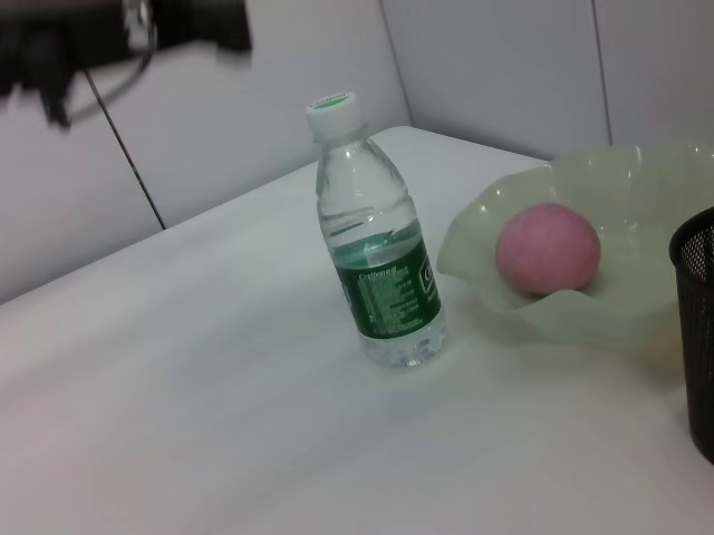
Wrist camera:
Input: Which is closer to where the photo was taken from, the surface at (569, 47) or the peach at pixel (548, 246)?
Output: peach at pixel (548, 246)
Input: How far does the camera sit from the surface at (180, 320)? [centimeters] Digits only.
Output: 60.1
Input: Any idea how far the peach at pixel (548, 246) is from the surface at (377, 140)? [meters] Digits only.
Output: 0.480
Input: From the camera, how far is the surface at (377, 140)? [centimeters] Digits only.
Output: 87.2
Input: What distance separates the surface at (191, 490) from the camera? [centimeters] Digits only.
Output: 40.7
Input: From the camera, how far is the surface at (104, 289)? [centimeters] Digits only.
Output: 71.5
